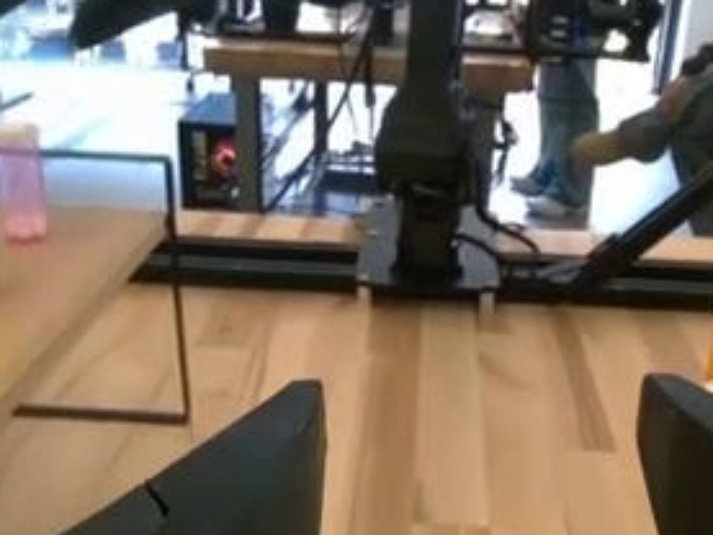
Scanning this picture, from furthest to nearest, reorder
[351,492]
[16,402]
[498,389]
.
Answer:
[498,389] → [351,492] → [16,402]

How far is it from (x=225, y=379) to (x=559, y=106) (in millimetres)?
2671

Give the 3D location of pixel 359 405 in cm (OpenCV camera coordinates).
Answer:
(0.3, 9.6, 58.5)

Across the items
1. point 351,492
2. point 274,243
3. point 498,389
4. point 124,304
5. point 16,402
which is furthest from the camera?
point 274,243

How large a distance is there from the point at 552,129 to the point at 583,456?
2715mm

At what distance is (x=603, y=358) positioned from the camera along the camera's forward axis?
2.144ft

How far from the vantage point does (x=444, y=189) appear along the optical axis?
71.6cm

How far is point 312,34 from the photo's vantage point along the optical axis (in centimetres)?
210.2

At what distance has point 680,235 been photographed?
0.891 meters

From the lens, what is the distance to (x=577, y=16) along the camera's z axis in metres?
2.190

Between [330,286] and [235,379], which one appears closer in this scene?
[235,379]

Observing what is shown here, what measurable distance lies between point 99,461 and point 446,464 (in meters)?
0.216

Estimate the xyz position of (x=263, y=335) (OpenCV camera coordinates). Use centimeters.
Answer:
(-7.3, 5.5, 68.0)

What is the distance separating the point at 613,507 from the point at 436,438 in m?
0.122

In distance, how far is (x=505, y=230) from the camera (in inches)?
31.62

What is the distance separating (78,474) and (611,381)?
14.88 inches

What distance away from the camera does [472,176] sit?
71.0 cm

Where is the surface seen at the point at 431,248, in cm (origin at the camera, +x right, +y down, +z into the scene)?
(6.7, -1.7, 73.5)

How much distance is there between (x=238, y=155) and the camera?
2207mm

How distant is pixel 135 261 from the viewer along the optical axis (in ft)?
1.488

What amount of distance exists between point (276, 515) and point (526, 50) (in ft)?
7.407

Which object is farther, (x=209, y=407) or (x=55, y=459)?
(x=209, y=407)
